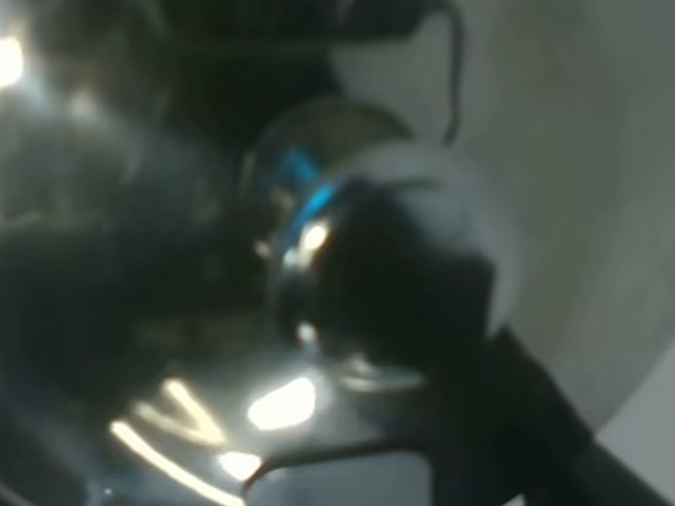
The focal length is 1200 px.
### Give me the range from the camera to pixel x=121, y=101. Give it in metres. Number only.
0.107

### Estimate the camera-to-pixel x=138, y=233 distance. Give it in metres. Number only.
0.107

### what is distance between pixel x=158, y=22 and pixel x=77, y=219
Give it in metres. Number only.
0.019

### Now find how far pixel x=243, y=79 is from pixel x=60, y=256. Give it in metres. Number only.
0.023

